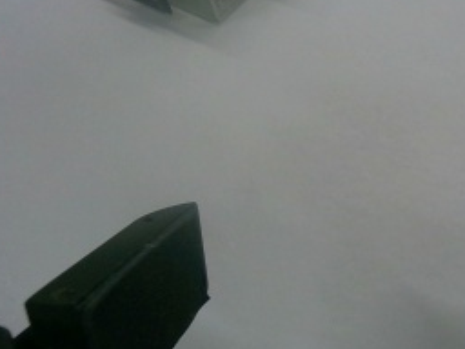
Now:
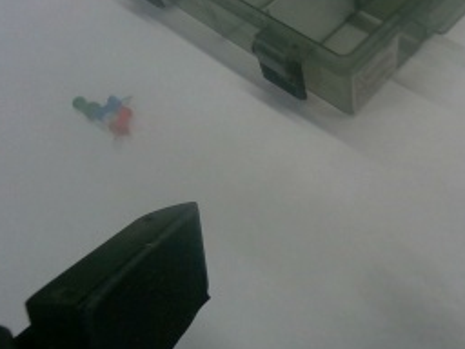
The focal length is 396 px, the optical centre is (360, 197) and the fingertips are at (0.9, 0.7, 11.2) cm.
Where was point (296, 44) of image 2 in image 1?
out of view
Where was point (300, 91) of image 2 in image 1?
[164, 6]
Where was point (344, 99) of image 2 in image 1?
[204, 6]
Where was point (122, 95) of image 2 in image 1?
out of view
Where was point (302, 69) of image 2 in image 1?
out of view
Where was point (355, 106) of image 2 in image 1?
[217, 13]
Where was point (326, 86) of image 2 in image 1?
out of view
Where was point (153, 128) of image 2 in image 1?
[13, 51]
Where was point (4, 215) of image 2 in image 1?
out of view
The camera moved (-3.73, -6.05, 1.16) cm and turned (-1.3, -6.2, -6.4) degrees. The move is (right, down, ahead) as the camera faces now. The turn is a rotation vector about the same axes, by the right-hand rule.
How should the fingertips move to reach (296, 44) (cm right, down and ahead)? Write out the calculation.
Same point in image 1: out of view, so can't triangulate
Depth by eye: about 17.1 cm
Right of the camera = (x - centre x) * depth / focal length = (296 - 360) * 17.1 / 396 = -2.8 cm
Down from the camera = (y - centre y) * depth / focal length = (44 - 197) * 17.1 / 396 = -6.6 cm
From the fingertips = (right, down, depth) - fingertips = (-2.8, -6.6, 17.1) - (0.9, 0.7, 11.2) = (-3.7, -7.3, 5.9) cm
Between the fingers? no
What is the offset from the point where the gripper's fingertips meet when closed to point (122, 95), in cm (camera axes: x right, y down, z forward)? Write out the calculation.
Same point in image 1: out of view, so can't triangulate
Depth by eye: about 21.1 cm
Right of the camera = (x - centre x) * depth / focal length = (122 - 360) * 21.1 / 396 = -12.7 cm
Down from the camera = (y - centre y) * depth / focal length = (95 - 197) * 21.1 / 396 = -5.4 cm
From the fingertips = (right, down, depth) - fingertips = (-12.7, -5.4, 21.1) - (0.9, 0.7, 11.2) = (-13.6, -6.1, 9.9) cm
Between the fingers? no
